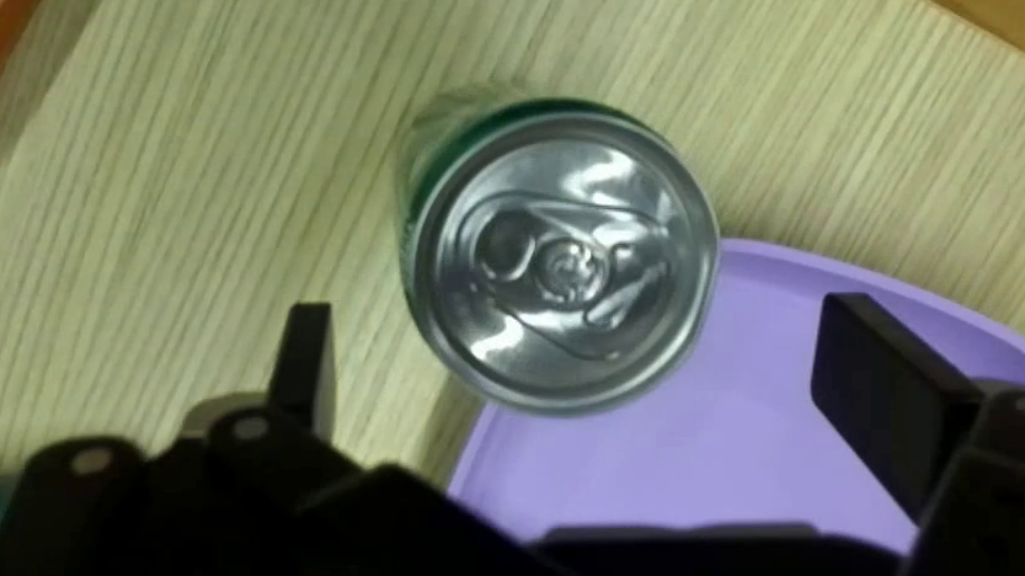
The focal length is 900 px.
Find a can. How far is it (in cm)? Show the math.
Pixel: (560, 234)
Endpoints: (400, 223), (711, 289)
Apparent size = √((711 − 400)² + (289 − 223)²) = 318 px
True size ≈ 5.4 cm
Depth = focal length × true size ÷ apparent size = 900 × 5.4 ÷ 318 = 15.3 cm
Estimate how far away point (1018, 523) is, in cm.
9.0
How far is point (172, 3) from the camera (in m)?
0.241
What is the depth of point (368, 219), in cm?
25.6
